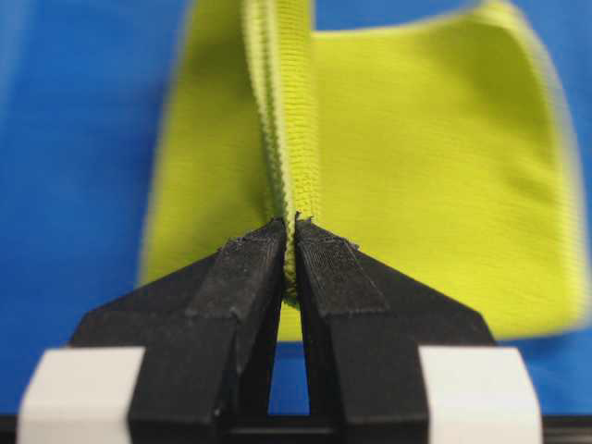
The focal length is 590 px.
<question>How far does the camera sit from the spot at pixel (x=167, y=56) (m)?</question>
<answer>Approx. 0.232 m</answer>
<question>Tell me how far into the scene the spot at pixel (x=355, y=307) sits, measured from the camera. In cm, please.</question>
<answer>Approx. 8.7 cm</answer>
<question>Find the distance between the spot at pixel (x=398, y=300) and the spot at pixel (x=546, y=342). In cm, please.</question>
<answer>Approx. 13.4 cm</answer>
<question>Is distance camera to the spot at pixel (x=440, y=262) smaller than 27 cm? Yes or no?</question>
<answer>Yes</answer>
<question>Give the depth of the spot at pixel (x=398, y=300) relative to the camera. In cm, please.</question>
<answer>Approx. 9.0 cm</answer>
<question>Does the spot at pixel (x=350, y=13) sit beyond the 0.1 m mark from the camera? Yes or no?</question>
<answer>Yes</answer>
